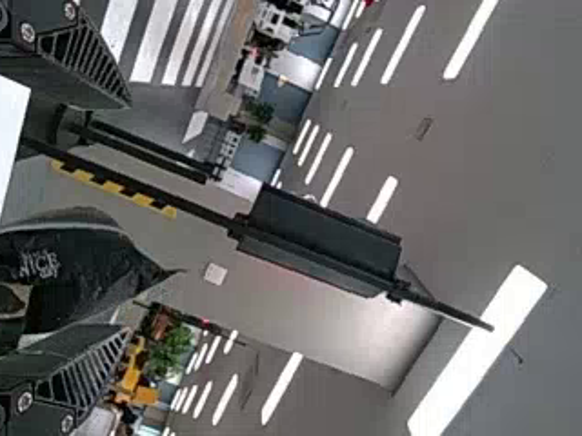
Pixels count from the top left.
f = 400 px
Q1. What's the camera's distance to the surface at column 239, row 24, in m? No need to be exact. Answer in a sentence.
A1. The surface at column 239, row 24 has a depth from the camera of 6.19 meters.

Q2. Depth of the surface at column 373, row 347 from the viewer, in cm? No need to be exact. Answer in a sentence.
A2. Measured from the camera, the surface at column 373, row 347 is 268 centimeters away.

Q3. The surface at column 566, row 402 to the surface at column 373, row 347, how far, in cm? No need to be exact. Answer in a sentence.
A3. In the real scene, the surface at column 566, row 402 and the surface at column 373, row 347 are separated by 115 centimeters, point to point.

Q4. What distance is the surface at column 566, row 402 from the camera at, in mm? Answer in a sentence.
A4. The distance between the lens and the surface at column 566, row 402 is 1720 millimeters.

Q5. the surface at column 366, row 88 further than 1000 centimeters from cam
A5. no

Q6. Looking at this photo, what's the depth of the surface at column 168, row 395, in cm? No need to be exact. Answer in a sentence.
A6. The surface at column 168, row 395 appears at a camera distance of 875 centimeters.

